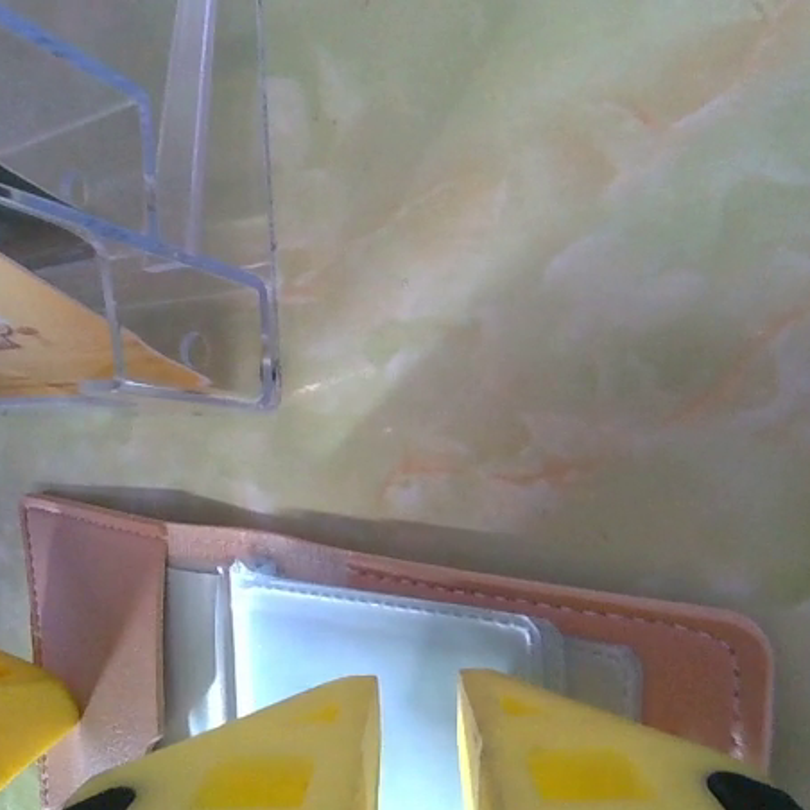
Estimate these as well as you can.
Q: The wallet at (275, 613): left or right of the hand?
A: left
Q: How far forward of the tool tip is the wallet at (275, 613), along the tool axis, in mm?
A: 30
